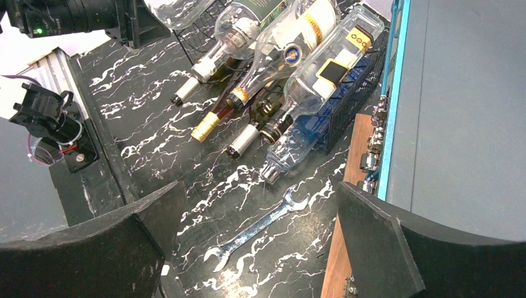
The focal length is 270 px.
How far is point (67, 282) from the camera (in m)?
0.061
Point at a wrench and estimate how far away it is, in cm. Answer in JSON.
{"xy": [221, 251], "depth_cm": 48.5}
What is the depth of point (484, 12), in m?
0.223
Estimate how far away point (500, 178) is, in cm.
17.0
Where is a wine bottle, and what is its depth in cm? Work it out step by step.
Location: (314, 80)
Endpoints: (302, 64), (335, 90)
Size in pixels = sqrt((335 - 302)**2 + (90 - 64)**2) = 42 px
Real size ~ 6.3 cm
Distance = focal length * real size / size in pixels = 270 * 6.3 / 42 = 40.5 cm
